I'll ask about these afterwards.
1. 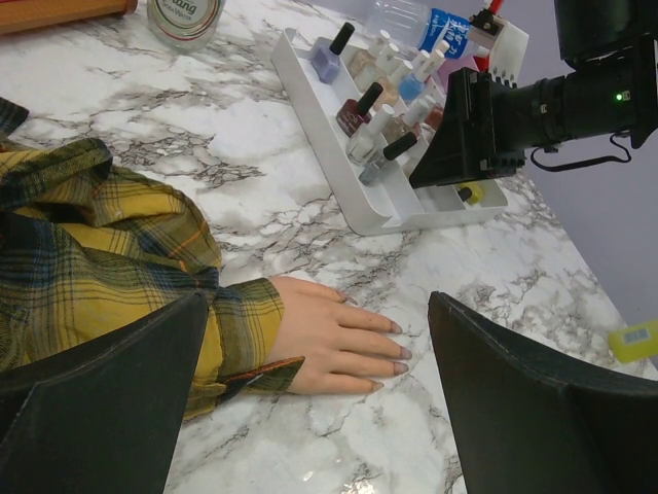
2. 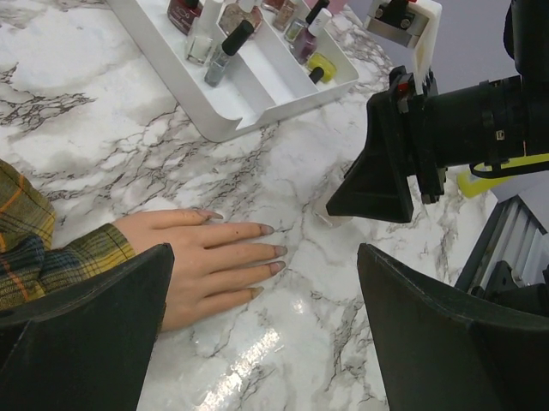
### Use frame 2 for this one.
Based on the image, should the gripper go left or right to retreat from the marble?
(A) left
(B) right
B

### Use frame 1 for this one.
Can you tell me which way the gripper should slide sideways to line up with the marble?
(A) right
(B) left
B

